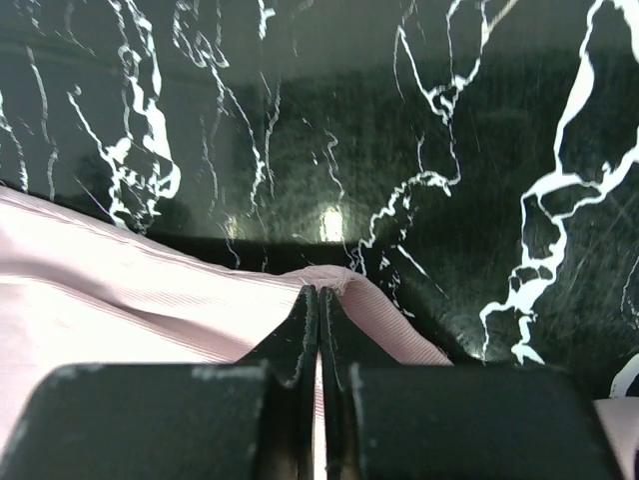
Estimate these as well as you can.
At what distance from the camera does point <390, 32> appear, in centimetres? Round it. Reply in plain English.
Point <390, 32> has a depth from the camera of 16 cm.

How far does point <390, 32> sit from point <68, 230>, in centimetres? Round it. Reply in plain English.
Point <68, 230> and point <390, 32> sit about 22 cm from each other.

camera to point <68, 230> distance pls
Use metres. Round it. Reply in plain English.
From where the picture was taken, point <68, 230> is about 0.25 m away.

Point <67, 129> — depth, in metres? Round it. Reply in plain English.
From the viewpoint of this photo, point <67, 129> is 0.23 m away.

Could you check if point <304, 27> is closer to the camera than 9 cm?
no

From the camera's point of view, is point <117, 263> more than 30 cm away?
no

